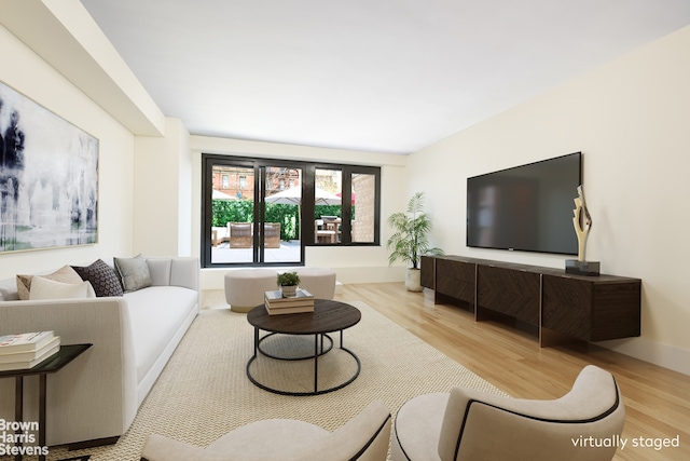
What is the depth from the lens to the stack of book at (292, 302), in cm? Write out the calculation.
Opposite edges: (264, 303), (314, 299)
True size across the view: about 39.4 cm
Size in the image = sqrt((314 - 264)^2 + (303 - 299)^2) = 50 px
Focal length: about 310 px
Depth = focal length * true size / size in the image = 310 * 39.4 / 50 = 244.3 cm
